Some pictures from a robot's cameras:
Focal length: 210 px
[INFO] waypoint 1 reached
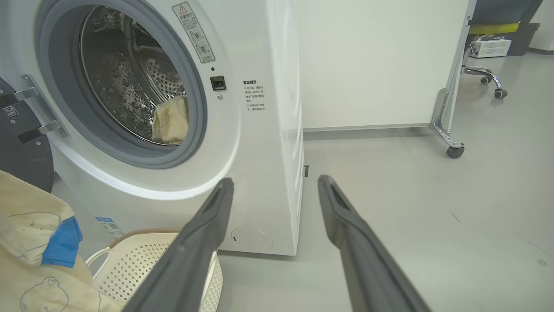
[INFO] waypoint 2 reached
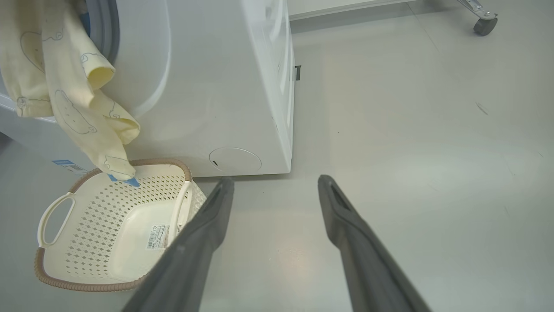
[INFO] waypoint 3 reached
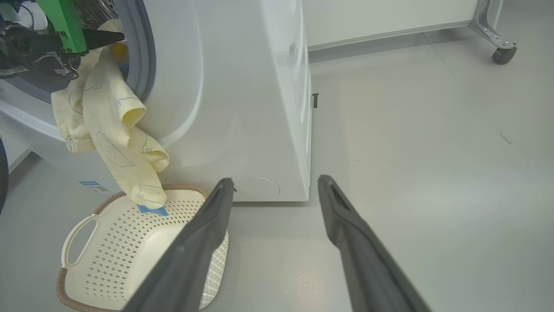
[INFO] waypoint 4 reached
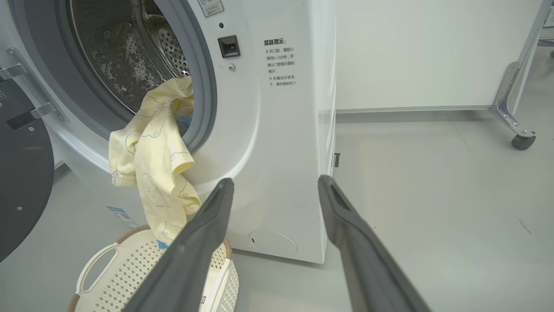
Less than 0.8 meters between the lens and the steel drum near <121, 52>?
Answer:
yep
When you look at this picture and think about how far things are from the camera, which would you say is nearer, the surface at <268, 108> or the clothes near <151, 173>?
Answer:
surface at <268, 108>
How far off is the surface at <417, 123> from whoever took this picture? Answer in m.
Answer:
0.850
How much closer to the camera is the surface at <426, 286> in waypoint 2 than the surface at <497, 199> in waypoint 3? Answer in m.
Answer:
0.072
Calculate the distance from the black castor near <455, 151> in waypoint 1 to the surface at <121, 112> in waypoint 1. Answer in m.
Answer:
1.151
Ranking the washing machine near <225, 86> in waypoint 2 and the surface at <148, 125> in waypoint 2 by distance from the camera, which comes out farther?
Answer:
surface at <148, 125> in waypoint 2
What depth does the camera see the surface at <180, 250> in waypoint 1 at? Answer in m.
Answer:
0.066
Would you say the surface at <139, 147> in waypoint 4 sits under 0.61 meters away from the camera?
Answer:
yep
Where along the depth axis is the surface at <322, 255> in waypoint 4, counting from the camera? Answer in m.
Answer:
0.435
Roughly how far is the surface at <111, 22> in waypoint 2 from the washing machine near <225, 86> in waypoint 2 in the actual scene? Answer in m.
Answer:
0.149
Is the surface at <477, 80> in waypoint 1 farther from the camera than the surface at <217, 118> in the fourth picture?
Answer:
yep
